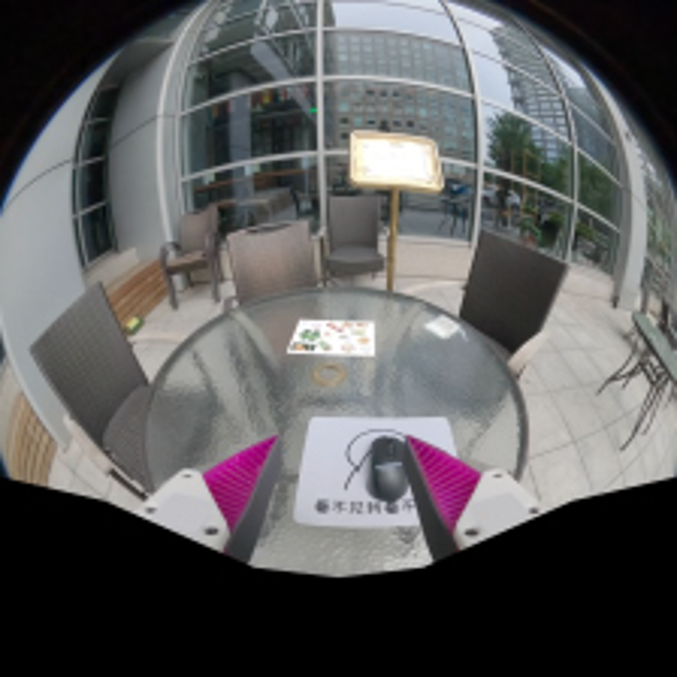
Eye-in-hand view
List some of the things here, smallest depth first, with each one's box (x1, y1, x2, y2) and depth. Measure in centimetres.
1. black computer mouse: [366, 435, 408, 502]; 34.7 cm
2. white mouse pad: [293, 417, 456, 529]; 39.2 cm
3. tan ring: [314, 363, 348, 387]; 57.0 cm
4. white napkin: [426, 314, 465, 338]; 72.4 cm
5. gold sign stand: [351, 130, 444, 290]; 99.2 cm
6. brown wicker chair: [459, 230, 568, 375]; 105.7 cm
7. brown wicker chair: [224, 221, 317, 311]; 141.6 cm
8. wooden bench: [106, 260, 166, 326]; 231.2 cm
9. brown wicker chair: [323, 193, 384, 278]; 246.5 cm
10. brown wicker chair: [160, 206, 224, 308]; 256.6 cm

